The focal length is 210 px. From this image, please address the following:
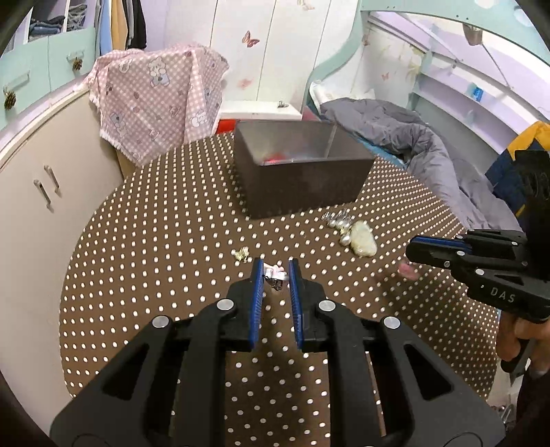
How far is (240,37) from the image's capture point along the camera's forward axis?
1.073m

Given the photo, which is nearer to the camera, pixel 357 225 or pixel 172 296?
pixel 172 296

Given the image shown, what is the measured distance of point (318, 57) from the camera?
4.183 ft

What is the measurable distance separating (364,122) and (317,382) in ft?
4.371

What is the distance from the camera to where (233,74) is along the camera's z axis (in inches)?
49.93

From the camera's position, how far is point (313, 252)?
7.81 inches

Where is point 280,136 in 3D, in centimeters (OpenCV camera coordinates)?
(0.5, -9.6, 25.7)

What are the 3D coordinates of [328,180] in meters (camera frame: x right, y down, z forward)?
(0.052, -0.033, 0.210)

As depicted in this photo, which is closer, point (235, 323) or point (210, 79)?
point (235, 323)

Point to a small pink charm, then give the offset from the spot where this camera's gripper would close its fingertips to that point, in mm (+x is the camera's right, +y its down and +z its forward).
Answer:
[277, 272], offset (1, 2, -4)

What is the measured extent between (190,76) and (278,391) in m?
0.900

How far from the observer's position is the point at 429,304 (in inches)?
6.45

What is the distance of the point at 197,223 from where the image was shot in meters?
0.199

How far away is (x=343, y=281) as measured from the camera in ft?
0.583

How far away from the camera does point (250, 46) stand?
1.137 m

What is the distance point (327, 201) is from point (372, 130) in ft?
3.608

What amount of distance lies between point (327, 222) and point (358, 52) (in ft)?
5.824

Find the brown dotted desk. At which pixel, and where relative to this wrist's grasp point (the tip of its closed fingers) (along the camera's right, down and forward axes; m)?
(144, 261), offset (-0.117, 0.009, 0.030)

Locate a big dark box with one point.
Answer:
[303,182]

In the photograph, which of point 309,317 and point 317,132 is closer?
point 309,317
